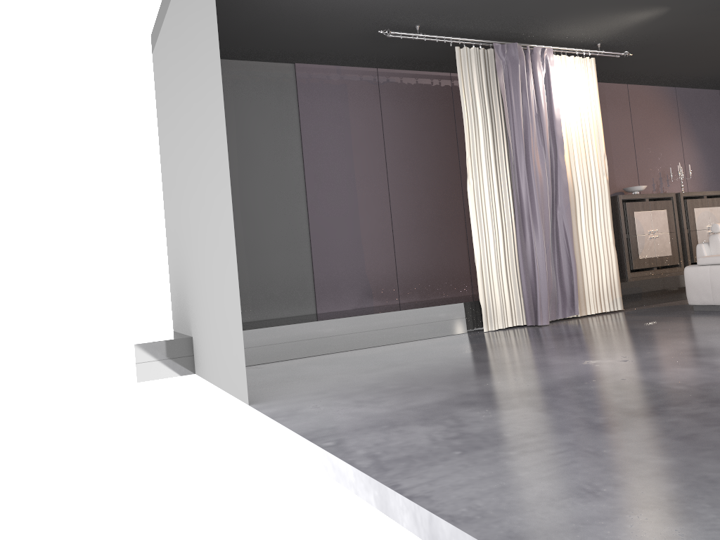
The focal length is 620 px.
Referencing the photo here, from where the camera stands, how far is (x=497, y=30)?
20.7 feet

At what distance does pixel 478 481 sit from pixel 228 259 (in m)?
2.25

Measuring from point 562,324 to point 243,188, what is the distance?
3.47 m

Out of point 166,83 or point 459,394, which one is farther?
point 166,83

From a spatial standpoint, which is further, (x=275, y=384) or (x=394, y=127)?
(x=394, y=127)

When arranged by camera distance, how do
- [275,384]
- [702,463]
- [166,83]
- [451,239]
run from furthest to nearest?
[451,239] > [166,83] > [275,384] > [702,463]

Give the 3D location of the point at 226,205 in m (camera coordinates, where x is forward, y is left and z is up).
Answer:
(3.72, 0.80, 0.20)

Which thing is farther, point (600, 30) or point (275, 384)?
point (600, 30)

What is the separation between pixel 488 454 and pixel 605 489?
0.50 meters

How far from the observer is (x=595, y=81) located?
275 inches

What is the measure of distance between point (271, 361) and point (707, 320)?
377 centimetres

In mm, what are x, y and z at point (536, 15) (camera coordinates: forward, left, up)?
(5999, -1697, 2159)

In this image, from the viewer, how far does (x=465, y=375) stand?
3.84 m

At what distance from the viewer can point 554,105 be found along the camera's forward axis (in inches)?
256

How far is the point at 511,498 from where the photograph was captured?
1808mm

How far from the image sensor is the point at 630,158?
875 cm

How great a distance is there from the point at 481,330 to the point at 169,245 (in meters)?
3.14

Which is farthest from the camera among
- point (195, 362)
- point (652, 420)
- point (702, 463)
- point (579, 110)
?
point (579, 110)

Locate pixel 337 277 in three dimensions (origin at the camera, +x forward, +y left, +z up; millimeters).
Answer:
(6706, 246, -411)

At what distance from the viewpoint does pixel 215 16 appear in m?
3.69

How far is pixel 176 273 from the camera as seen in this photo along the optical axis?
5589 millimetres

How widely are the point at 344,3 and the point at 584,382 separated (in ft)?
12.1

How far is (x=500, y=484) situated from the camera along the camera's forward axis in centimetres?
194
